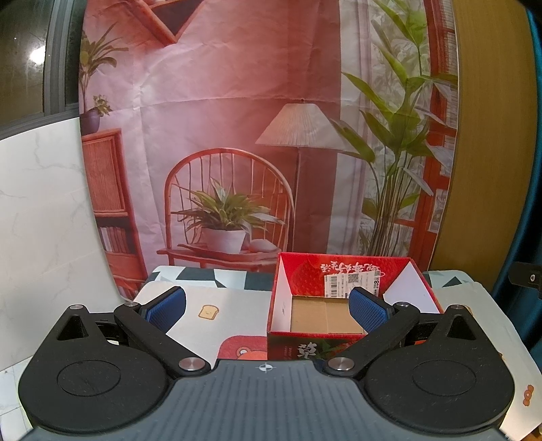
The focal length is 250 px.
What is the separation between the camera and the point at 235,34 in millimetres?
534

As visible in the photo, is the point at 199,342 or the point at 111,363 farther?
the point at 199,342

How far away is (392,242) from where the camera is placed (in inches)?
29.70

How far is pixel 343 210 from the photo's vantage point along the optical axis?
737mm

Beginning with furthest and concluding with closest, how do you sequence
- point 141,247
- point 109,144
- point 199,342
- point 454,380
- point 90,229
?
1. point 90,229
2. point 141,247
3. point 109,144
4. point 199,342
5. point 454,380

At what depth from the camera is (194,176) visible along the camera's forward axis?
72.7 centimetres

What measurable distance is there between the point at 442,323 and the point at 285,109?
654mm

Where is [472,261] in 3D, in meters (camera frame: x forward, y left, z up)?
(0.654, -0.711, -0.112)

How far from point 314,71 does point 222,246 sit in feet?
1.98

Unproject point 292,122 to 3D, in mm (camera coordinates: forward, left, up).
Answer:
(636, -71, 285)

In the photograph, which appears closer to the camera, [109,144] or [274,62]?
[274,62]

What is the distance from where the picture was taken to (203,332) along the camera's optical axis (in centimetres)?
49.5

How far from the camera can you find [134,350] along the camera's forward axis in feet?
0.20

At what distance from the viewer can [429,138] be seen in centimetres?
60.1

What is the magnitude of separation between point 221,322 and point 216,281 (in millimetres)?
157

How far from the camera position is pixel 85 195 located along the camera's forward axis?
0.89 meters

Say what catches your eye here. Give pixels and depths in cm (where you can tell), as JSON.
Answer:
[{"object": "box", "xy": [339, 349]}, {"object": "tablecloth", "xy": [230, 302], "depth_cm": 58.8}]

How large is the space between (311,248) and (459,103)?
0.69 m
